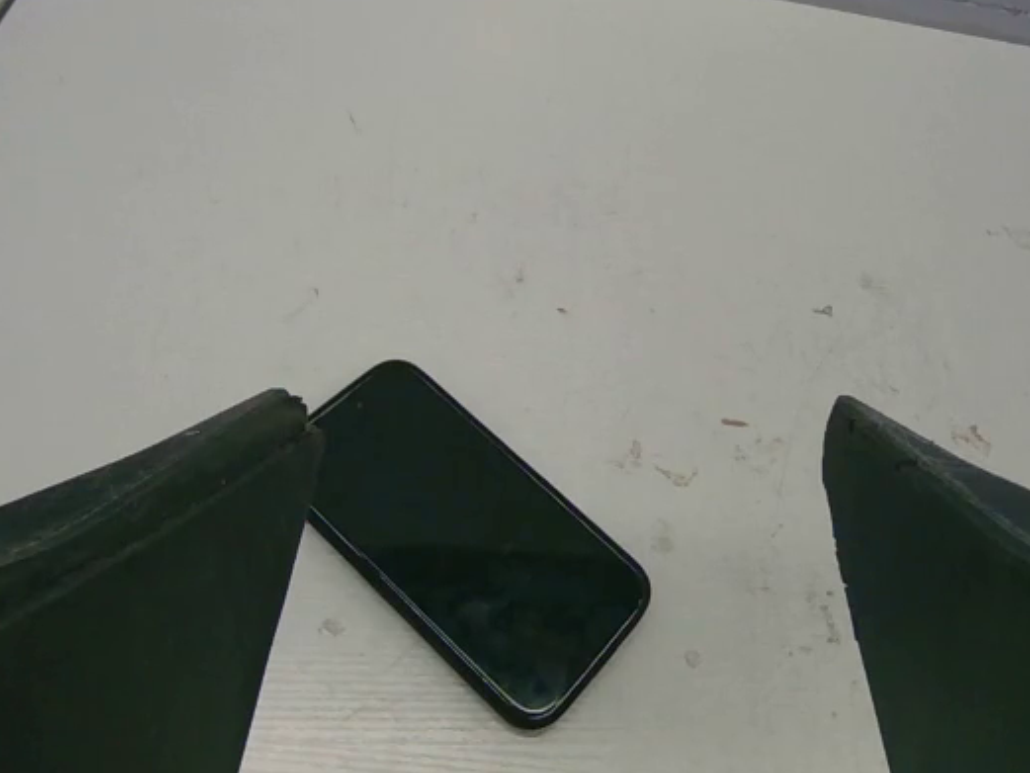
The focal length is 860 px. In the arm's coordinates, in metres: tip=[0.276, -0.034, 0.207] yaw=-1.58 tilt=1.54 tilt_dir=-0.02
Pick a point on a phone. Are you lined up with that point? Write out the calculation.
Phone: at (516, 588)
Where the gripper would land, going straight down: (466, 688)
Error right in the picture ~ 0.016 m
Error up in the picture ~ 0.035 m
Picture right, in the arm's axes = (cos(yaw), sin(yaw)) = (cos(-1.58), sin(-1.58)) = (-0.009, -1.000)
Picture up, in the arm's axes = (-sin(yaw), cos(yaw)) = (1.000, -0.009)
Move = error right * picture right + error up * picture up = 0.016 * (-0.009, -1.000) + 0.035 * (1.000, -0.009) = (0.035, -0.016) m
Target = tip + move = (0.276, -0.034) + (0.035, -0.016) = (0.311, -0.050) m
Distance to move = sqrt(0.035**2 + (-0.016)**2) = 0.038 m
Lined up (within 0.02 m)? 0.038 >= 0.02, so no
